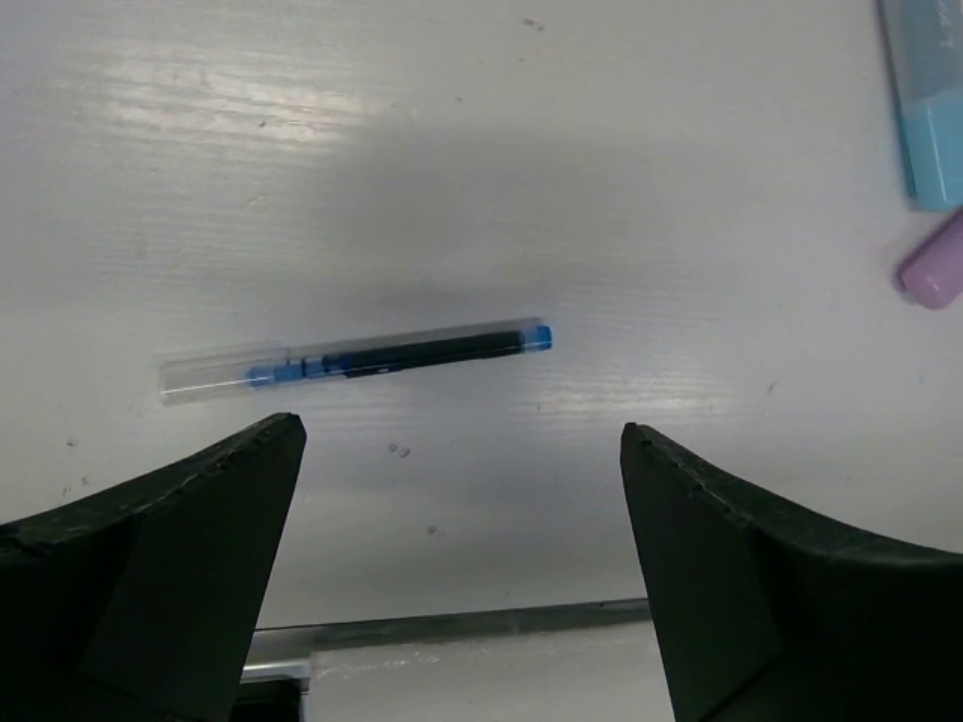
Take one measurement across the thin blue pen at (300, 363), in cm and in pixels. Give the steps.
Real span ≈ 14.2 cm
Edge pixels: (160, 383), (550, 330)
Apparent span = √((550 - 160)² + (383 - 330)²) = 394 px
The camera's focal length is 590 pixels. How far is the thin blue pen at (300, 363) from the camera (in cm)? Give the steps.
Distance from the camera = focal length × real span / apparent span = 590 × 14.2 / 394 = 21.3 cm
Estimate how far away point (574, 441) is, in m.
0.248
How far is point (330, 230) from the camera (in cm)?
20.2
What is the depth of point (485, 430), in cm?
23.8
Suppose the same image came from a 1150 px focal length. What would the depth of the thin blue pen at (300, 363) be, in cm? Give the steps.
Distance from the camera = focal length × real span / apparent span = 1150 × 14.2 / 394 = 41.4 cm
